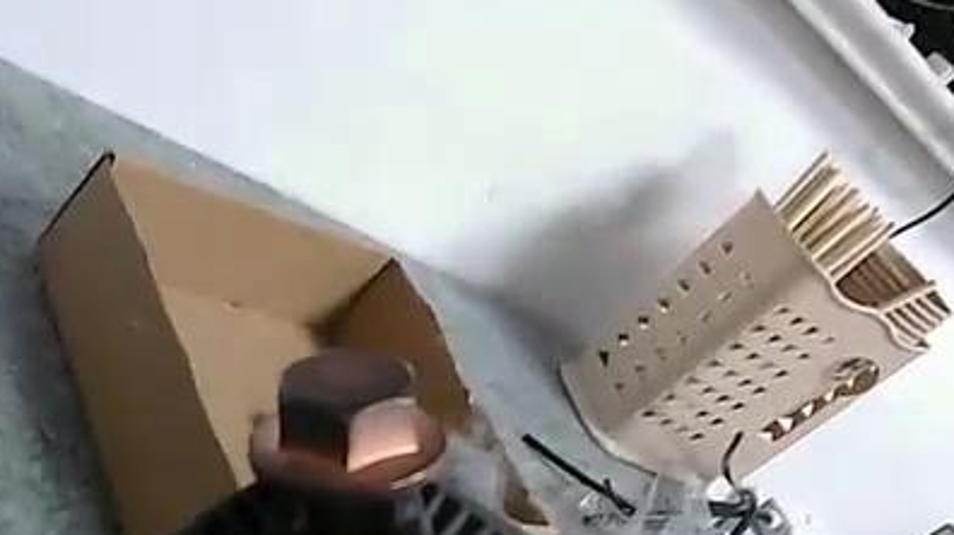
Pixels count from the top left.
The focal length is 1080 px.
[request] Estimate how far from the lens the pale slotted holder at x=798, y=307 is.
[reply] ~0.589m.
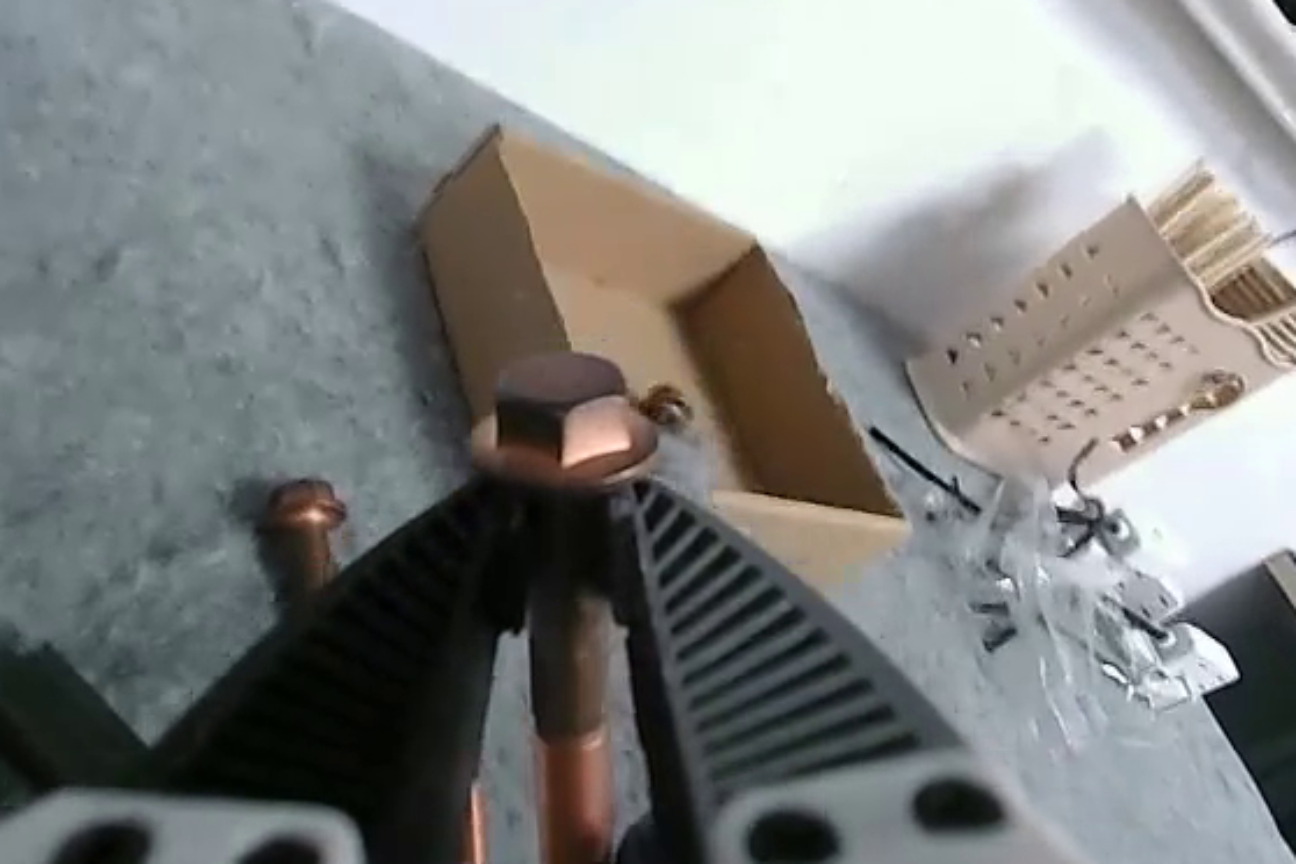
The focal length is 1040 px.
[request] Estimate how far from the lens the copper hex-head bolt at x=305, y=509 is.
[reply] ~0.251m.
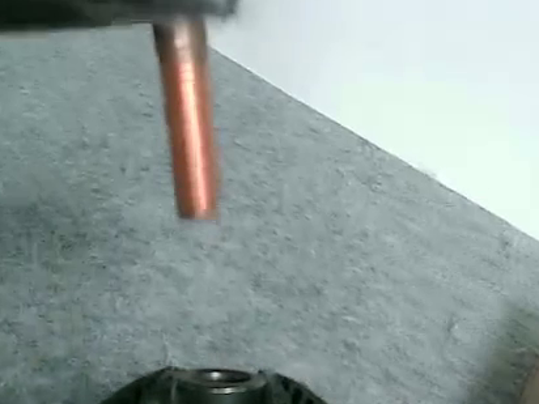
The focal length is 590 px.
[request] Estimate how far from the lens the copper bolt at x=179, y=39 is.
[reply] ~0.097m.
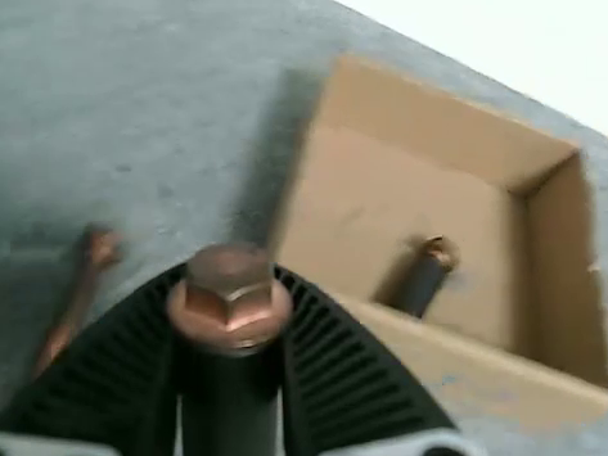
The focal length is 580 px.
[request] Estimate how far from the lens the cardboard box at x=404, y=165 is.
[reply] ~0.350m.
